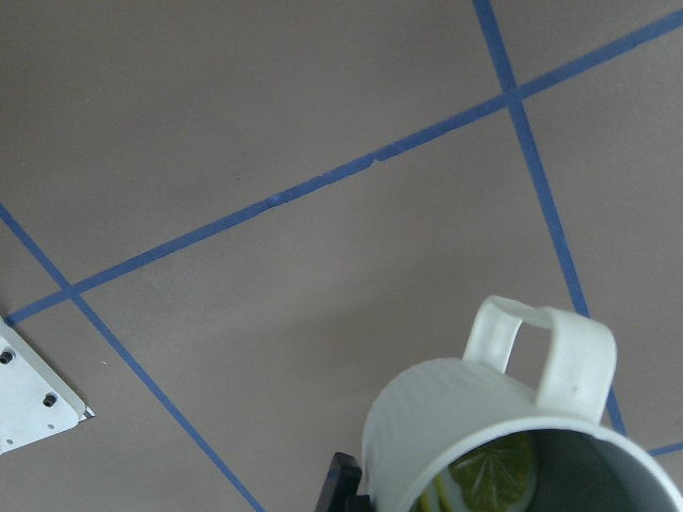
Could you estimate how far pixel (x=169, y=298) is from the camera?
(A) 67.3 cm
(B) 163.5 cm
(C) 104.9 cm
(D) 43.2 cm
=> D
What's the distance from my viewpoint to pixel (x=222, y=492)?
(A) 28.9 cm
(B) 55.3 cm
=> B
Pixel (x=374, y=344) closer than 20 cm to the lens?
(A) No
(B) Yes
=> A
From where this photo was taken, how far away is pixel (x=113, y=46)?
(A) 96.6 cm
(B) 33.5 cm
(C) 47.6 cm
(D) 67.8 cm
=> B
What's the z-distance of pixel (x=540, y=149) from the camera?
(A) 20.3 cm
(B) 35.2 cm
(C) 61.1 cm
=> B
